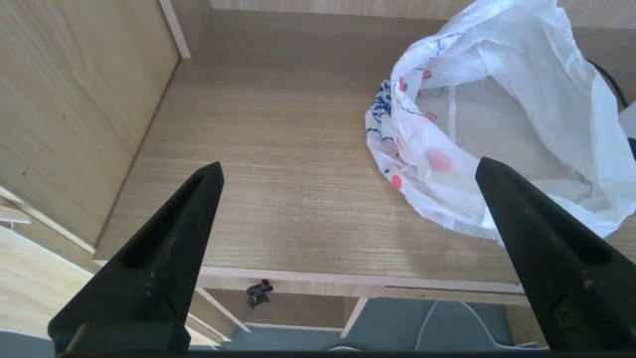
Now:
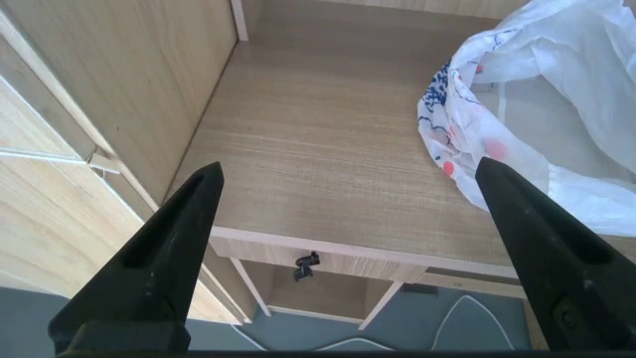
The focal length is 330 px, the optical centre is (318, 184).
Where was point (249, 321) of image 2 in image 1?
[228, 339]
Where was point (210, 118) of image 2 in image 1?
[150, 145]
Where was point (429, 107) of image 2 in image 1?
[377, 118]
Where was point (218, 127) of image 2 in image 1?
[158, 155]
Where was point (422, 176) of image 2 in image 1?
[372, 191]
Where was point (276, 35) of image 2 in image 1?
[221, 50]
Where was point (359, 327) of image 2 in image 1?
[340, 335]
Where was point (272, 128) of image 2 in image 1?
[216, 151]
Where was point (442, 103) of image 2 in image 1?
[389, 114]
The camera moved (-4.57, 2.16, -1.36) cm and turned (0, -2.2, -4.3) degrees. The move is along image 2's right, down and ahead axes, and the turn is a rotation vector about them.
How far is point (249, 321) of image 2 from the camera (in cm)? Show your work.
Same point in image 1: (228, 339)
Lens distortion: small
Corrected for the turn = (228, 339) rotated by (0, 2.2, 4.3) degrees = (230, 331)
Shift in x = 230 - 249 = -19 px
Pixels from centre = 230 - 318 = -88 px
Depth = (focal length · move right - pixels from centre · move ahead) / shift = (330 · (-4.57) - (-88) · (-1.36)) / (-19) = (-1508.1 - 119.68) / (-19) = -1627.78 / (-19) = 85.7 cm
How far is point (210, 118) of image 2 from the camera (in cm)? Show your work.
Same point in image 1: (150, 145)
Lens distortion: small
Corrected for the turn = (150, 145) rotated by (0, 2.2, 4.3) degrees = (169, 134)
Shift in x = 169 - 210 = -41 px
Pixels from centre = 169 - 318 = -149 px
Depth = (focal length · move right - pixels from centre · move ahead) / shift = (330 · (-4.57) - (-149) · (-1.36)) / (-41) = (-1508.1 - 202.64) / (-41) = -1710.74 / (-41) = 41.7 cm
